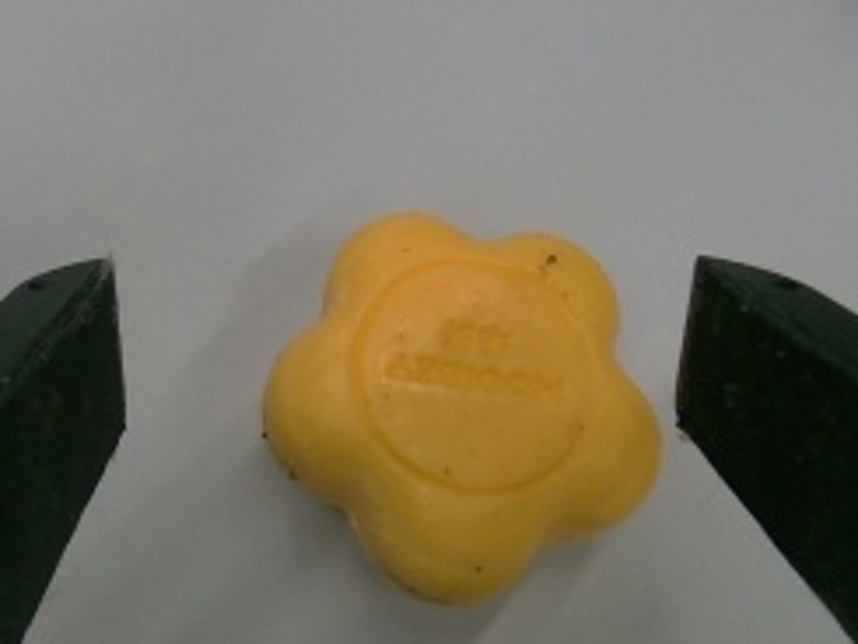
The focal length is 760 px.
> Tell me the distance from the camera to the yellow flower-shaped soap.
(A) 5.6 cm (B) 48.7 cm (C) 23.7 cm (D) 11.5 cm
D
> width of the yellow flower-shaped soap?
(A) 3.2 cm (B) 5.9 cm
B
